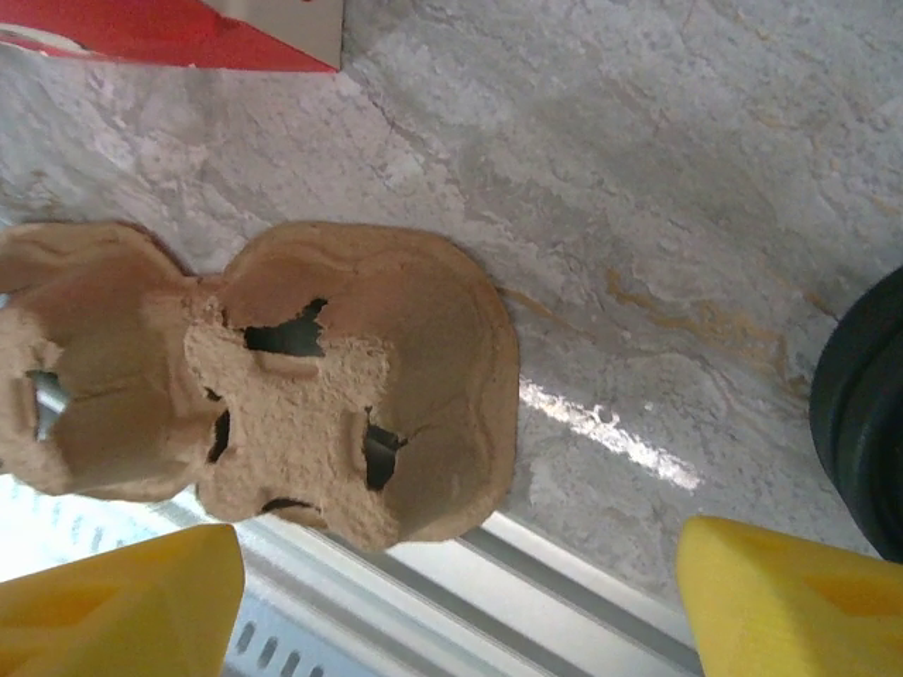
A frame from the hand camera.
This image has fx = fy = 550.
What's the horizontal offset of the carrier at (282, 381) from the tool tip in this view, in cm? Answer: Approximately 4 centimeters to the left.
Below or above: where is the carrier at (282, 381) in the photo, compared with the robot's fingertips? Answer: In the photo, the carrier at (282, 381) is above the robot's fingertips.
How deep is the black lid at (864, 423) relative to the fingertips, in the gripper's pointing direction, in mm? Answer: About 33 millimeters.
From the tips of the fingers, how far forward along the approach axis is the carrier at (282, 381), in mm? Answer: That'd be 54 millimeters.
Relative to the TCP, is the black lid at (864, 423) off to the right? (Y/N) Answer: Y
